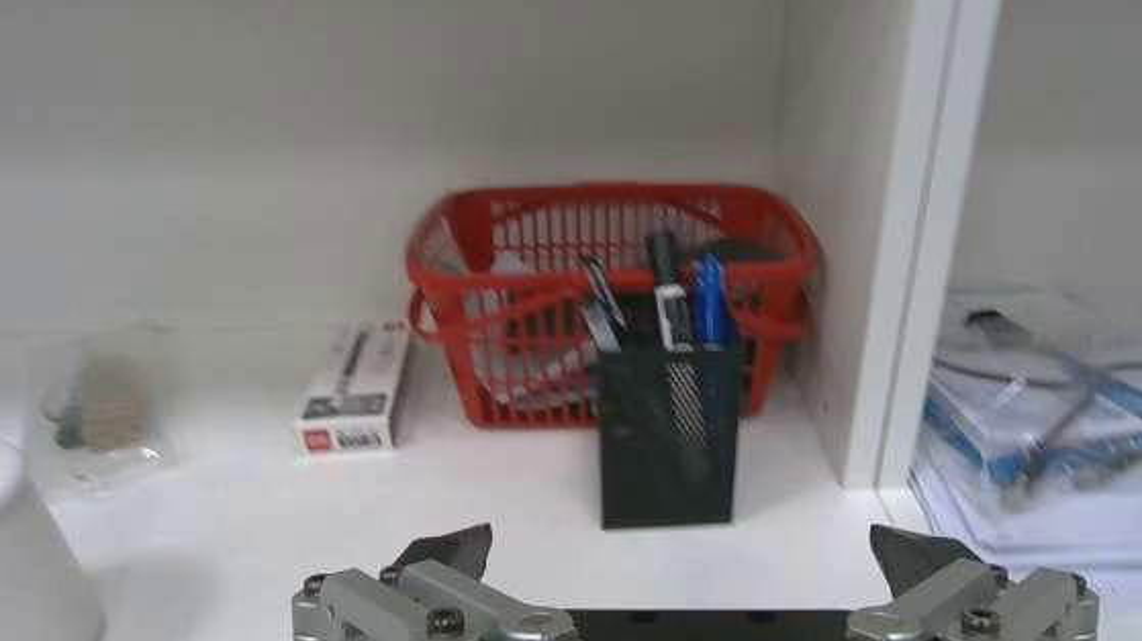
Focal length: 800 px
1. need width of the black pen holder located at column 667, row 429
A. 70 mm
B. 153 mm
A
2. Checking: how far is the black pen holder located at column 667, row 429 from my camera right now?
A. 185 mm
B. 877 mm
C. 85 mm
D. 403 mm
D
